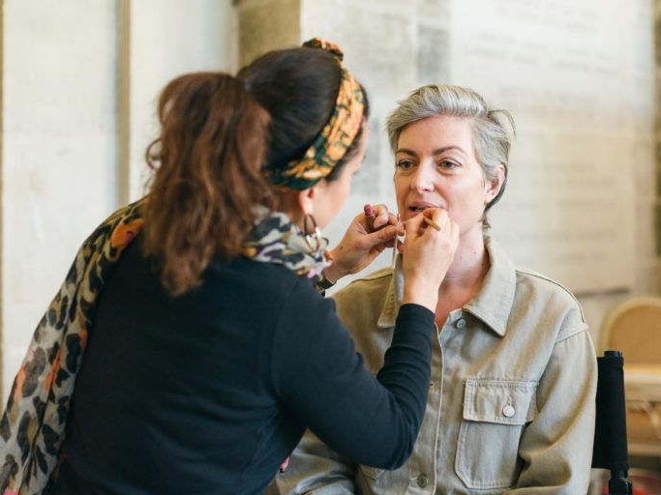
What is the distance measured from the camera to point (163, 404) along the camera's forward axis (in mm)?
1212

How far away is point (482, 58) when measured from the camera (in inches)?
136

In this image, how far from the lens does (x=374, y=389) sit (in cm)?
125

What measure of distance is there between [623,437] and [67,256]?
1.58m

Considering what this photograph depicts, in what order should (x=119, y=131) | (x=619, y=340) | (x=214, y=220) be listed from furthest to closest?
(x=619, y=340) → (x=119, y=131) → (x=214, y=220)

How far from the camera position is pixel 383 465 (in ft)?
4.26

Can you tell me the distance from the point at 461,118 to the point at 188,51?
1262 millimetres

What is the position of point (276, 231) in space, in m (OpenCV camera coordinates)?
(-0.07, -0.02, 1.21)

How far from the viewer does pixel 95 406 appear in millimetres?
1283

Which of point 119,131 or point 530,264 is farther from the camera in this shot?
point 530,264

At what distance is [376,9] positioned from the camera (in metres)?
2.83

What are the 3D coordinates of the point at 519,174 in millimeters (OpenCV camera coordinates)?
(790, -306, 3686)

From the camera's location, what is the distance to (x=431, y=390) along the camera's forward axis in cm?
170

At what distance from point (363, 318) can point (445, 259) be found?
1.21 ft

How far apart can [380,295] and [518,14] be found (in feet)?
7.05

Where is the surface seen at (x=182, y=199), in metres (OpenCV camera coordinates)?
(-0.20, -0.06, 1.17)

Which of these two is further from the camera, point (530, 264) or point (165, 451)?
point (530, 264)

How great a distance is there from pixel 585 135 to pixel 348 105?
9.53 ft

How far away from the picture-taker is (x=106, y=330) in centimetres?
129

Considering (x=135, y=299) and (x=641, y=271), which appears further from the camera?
(x=641, y=271)

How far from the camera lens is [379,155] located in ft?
9.58

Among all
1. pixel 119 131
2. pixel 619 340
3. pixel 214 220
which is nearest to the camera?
pixel 214 220

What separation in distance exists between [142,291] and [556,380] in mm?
794
